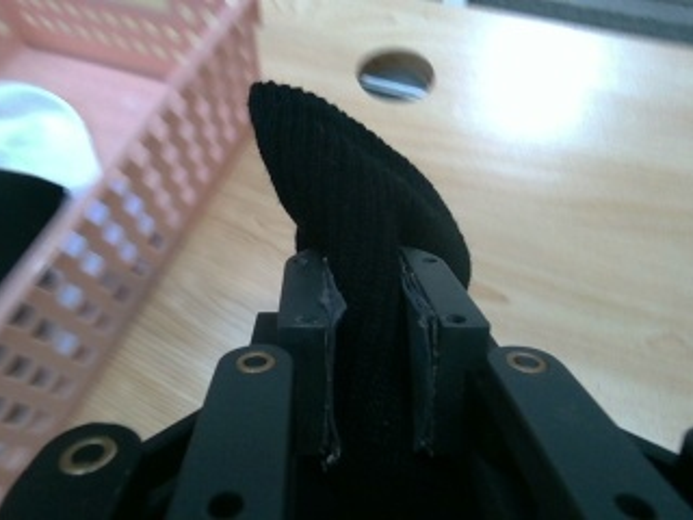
- Give me the depth of the spot at pixel [170, 391]. Give it in meters. Digits only.
= 0.209
- Estimate depth: the black ribbed sock seen at [354, 217]. Give it in meters. Digits only.
= 0.101
- How far back from the lens is the basket seen at [187, 172]? Give it in meters. Digits only.
= 0.222
